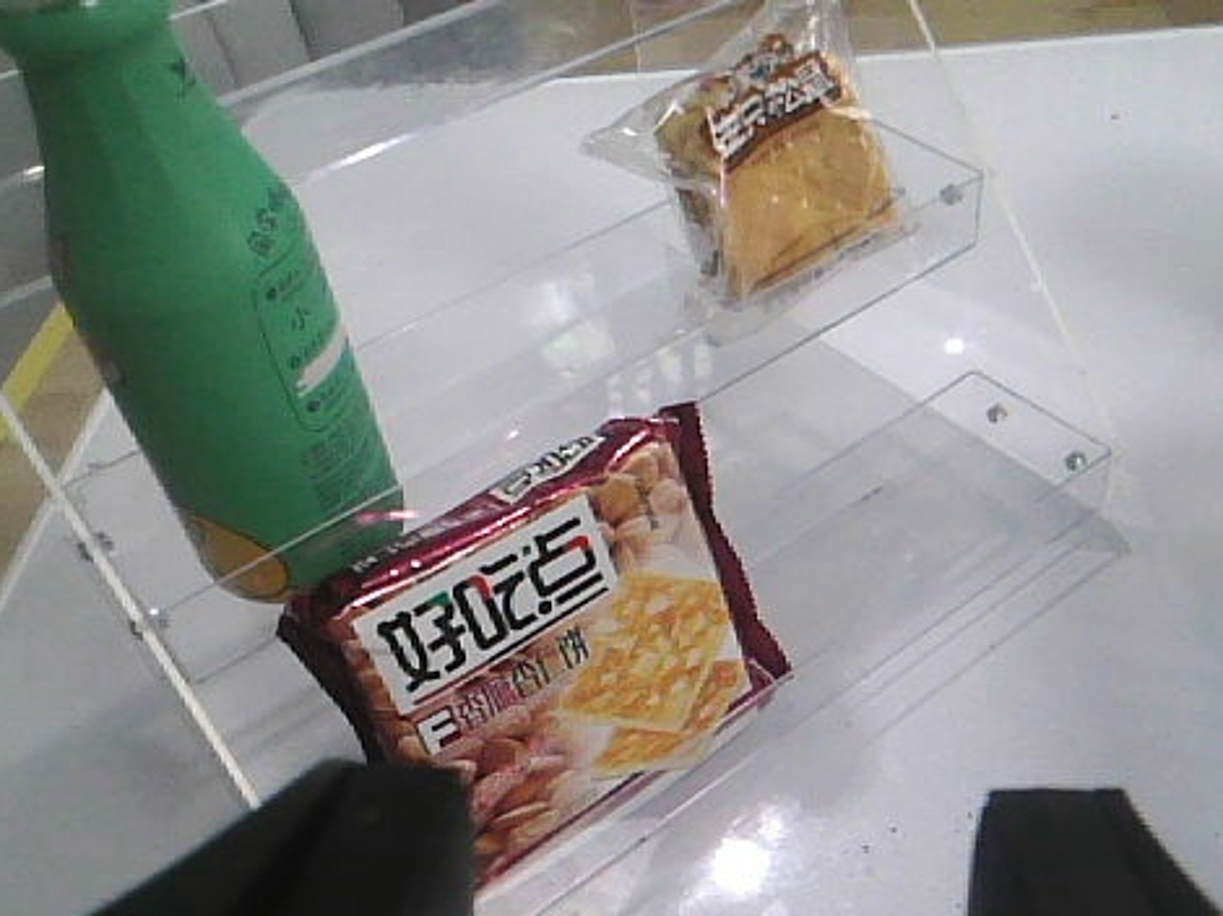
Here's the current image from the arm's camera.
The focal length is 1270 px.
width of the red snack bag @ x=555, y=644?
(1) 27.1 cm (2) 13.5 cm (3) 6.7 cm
(2)
